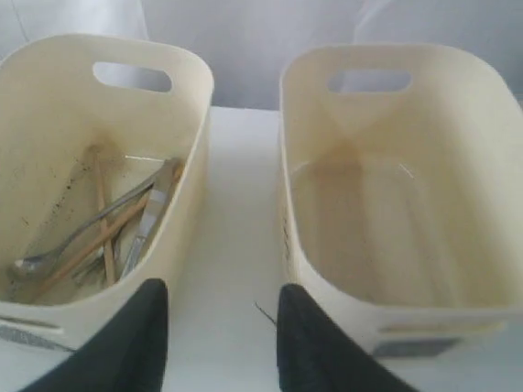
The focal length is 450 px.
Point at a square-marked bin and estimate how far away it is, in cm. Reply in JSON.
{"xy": [15, 178], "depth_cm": 39.3}
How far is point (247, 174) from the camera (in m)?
0.486
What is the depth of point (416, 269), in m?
0.409
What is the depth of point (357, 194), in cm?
46.0
